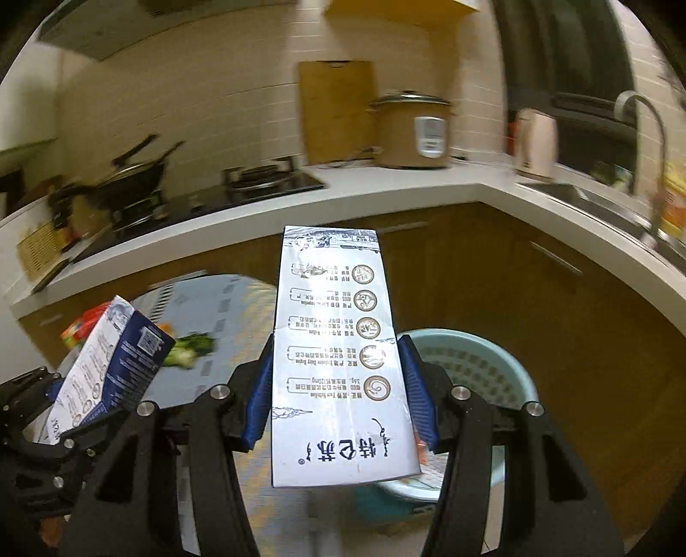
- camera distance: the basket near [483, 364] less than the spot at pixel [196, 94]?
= yes
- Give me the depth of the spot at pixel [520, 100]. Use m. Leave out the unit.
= 0.794
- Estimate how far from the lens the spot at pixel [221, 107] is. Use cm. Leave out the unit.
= 77.0
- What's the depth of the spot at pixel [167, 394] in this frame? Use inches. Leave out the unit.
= 10.0
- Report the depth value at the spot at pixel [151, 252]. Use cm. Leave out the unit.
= 42.6
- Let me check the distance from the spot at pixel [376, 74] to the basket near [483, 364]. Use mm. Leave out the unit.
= 1116
